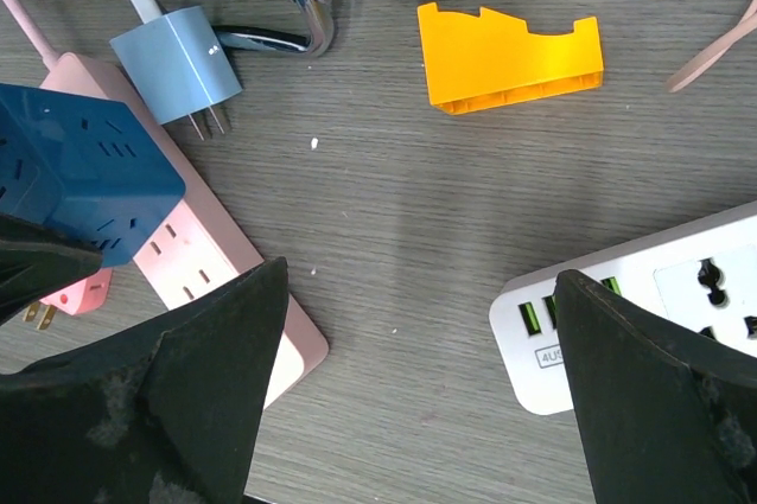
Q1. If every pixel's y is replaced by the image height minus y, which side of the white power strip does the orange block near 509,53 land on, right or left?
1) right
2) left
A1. 2

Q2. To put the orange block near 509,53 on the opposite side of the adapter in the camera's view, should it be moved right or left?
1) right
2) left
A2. 2

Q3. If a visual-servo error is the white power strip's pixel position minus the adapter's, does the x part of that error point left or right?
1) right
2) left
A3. 1

